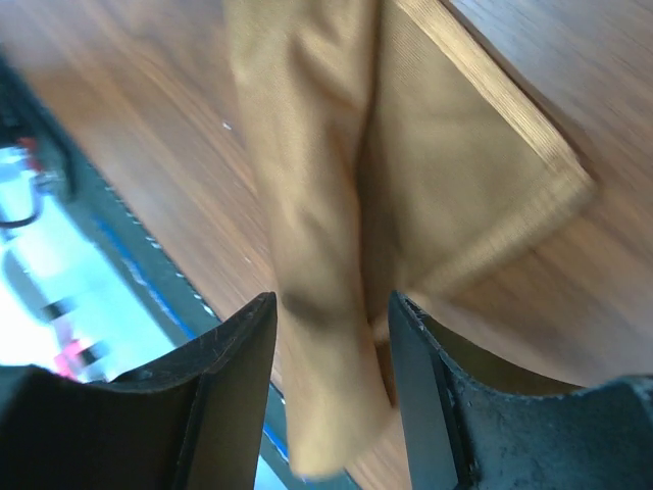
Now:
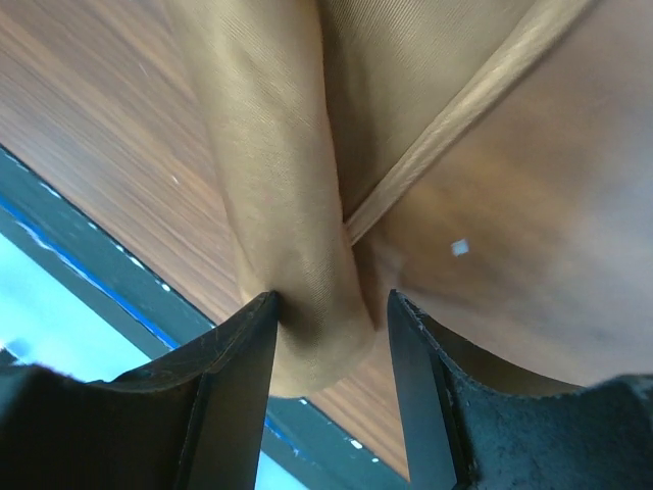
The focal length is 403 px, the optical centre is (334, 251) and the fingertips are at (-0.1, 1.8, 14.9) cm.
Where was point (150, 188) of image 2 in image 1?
[228, 261]
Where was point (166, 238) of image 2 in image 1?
[235, 299]
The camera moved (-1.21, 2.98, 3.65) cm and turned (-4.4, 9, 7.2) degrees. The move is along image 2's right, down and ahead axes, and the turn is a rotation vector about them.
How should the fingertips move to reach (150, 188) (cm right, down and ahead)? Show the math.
In image 1: (228, 261)
Lens distortion: small
Corrected for the turn = (228, 261) rotated by (4.4, -9, -7.2) degrees = (157, 248)
Shift in y = 248 − 188 = 60 px
Pixels from centre = 248 − 251 = -3 px
Depth = (focal length × move down − pixels from centre × move ahead) ÷ shift = (403 × 2.98 − (-3) × 3.65) ÷ 60 = (1200.94 − (-10.95)) ÷ 60 = 1211.89 ÷ 60 = 20.2 cm
Right of the camera = (x − centre x) × depth ÷ focal length = (150 − 334) × 20.2 ÷ 403 = -9.2 cm
Down from the camera = (y − centre y) × depth ÷ focal length = (188 − 251) × 20.2 ÷ 403 = -3.2 cm
Offset = (right, down, depth) − fingertips = (-9.2, -3.2, 20.2) − (-0.1, 1.8, 14.9) = (-9.1, -5.0, 5.3) cm
Would closing now pinch that exact spot? no
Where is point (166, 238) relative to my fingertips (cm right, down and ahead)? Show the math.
In image 1: (235, 299)
Lens distortion: small
Corrected for the turn = (235, 299) rotated by (4.4, -9, -7.2) degrees = (171, 286)
Shift in y = 286 − 238 = 48 px
Pixels from centre = 286 − 251 = 35 px
Depth = (focal length × move down − pixels from centre × move ahead) ÷ shift = (403 × 2.98 − 35 × 3.65) ÷ 48 = (1200.94 − 127.75) ÷ 48 = 1073.19 ÷ 48 = 22.4 cm
Right of the camera = (x − centre x) × depth ÷ focal length = (166 − 334) × 22.4 ÷ 403 = -9.3 cm
Down from the camera = (y − centre y) × depth ÷ focal length = (238 − 251) × 22.4 ÷ 403 = -0.7 cm
Offset = (right, down, depth) − fingertips = (-9.3, -0.7, 22.4) − (-0.1, 1.8, 14.9) = (-9.2, -2.5, 7.5) cm
Would closing now pinch that exact spot? no
